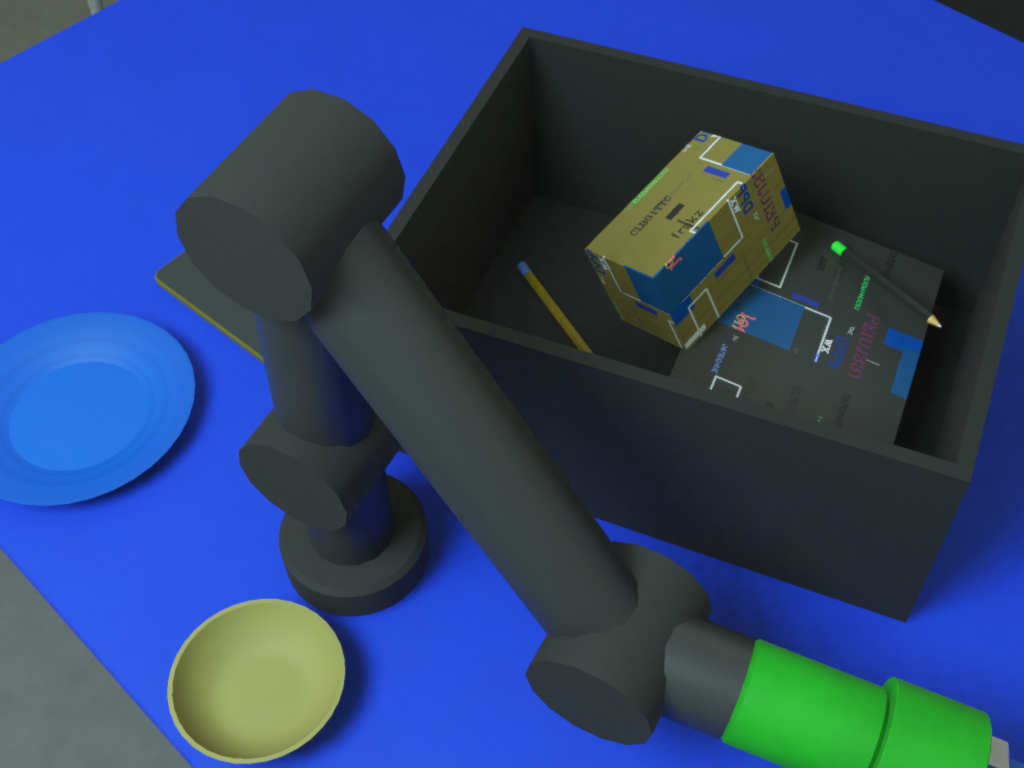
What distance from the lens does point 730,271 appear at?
2.893 feet

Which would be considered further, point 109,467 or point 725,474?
point 109,467

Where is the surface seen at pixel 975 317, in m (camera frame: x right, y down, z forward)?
(0.350, -0.050, 0.959)

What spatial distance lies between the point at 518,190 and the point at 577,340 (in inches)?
6.10

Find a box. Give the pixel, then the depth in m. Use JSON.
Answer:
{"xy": [694, 238], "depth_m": 0.845}

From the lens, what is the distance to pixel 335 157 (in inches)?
23.55

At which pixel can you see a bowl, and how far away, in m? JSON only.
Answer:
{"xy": [256, 681], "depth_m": 0.836}

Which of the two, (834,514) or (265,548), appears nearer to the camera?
(834,514)

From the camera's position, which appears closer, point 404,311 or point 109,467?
point 404,311

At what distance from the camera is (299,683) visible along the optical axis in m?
0.835

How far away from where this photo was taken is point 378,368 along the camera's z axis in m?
0.628

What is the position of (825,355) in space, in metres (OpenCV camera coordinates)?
(0.222, -0.020, 0.899)

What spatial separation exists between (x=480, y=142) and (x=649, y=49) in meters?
0.362

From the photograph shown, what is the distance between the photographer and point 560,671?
2.264 ft

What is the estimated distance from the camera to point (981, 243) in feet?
3.150

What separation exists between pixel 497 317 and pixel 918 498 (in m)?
0.395

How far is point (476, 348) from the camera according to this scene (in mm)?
814

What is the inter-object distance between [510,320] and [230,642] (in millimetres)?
342

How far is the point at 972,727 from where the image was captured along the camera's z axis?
0.676 meters
